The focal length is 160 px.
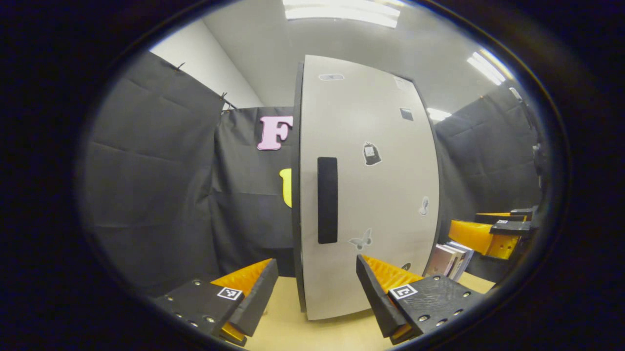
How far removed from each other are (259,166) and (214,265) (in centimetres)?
103.7

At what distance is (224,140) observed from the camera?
1194mm

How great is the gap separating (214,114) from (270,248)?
1.48 metres

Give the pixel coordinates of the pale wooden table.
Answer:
[293,326]

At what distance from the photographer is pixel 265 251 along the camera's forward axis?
966 millimetres

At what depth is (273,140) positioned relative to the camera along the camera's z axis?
125.9cm

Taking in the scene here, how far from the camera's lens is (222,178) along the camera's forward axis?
3.582 ft

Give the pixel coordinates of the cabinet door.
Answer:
(371, 185)

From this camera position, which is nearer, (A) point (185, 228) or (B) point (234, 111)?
(A) point (185, 228)

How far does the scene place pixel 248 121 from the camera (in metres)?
1.28

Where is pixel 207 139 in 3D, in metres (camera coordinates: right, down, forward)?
(-0.934, -0.393, 1.136)

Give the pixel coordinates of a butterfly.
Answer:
[361, 240]

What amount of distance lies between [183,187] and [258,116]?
37.58 inches

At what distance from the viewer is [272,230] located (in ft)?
3.28

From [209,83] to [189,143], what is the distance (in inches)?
46.65

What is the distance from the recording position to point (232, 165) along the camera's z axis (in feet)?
3.74

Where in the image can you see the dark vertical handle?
(327,200)

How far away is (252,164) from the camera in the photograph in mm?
1169

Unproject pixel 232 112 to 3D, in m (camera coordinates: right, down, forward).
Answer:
(-0.788, -0.743, 1.293)
